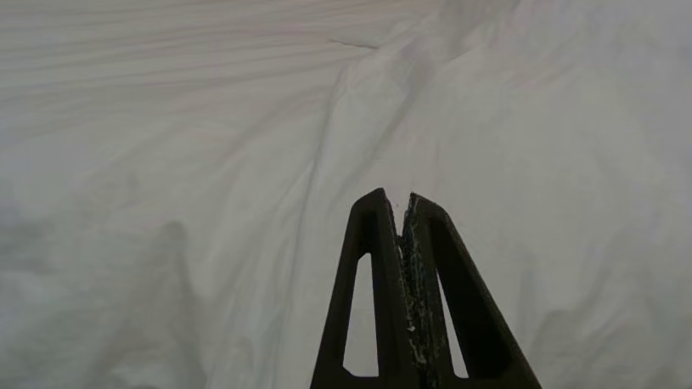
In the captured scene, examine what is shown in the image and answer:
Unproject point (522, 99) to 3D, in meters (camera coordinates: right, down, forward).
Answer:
(0.124, -0.067, 0.385)

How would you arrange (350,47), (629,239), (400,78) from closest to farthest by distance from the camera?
(629,239)
(400,78)
(350,47)

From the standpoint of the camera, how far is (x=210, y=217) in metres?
0.39

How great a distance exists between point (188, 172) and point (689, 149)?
0.34 meters

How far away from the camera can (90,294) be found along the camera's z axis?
1.234ft

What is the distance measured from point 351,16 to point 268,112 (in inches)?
16.37

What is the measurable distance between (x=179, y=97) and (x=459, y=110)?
0.27 m

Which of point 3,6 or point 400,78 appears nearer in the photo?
point 400,78

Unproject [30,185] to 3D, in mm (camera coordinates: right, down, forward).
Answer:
(-237, -7, 415)

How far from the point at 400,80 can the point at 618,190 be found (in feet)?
0.65

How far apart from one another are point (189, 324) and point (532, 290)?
0.23m

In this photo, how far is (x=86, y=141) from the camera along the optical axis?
0.44 metres

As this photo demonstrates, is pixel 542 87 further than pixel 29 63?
No

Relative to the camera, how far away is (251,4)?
3.003 ft

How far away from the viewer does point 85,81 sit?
22.33 inches

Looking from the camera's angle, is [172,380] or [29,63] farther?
[29,63]

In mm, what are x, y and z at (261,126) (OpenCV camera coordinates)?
(-69, -56, 455)

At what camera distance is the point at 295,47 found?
2.235ft

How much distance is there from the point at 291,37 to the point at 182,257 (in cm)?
43.0

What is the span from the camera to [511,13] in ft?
1.61

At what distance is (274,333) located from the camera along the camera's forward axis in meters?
0.34

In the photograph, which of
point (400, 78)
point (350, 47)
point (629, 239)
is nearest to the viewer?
point (629, 239)

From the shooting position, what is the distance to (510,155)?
13.71 inches
